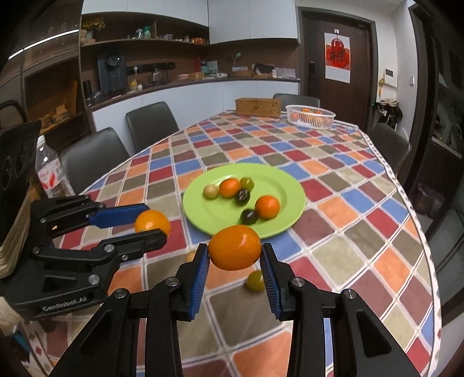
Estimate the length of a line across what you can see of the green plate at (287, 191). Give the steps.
Real size ≈ 22.1 cm
Opposite edges: (182, 195), (306, 204)
Size in pixels = √((306 - 182)² + (204 - 195)²) = 124 px
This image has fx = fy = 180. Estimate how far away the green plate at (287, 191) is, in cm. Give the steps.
Distance = focal length · real size / size in pixels = 180 · 22.1 / 124 = 32.1 cm
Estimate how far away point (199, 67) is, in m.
1.913
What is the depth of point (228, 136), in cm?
64.5
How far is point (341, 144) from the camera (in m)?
0.574
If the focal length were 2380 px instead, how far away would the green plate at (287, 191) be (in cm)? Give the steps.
Distance = focal length · real size / size in pixels = 2380 · 22.1 / 124 = 424.2 cm
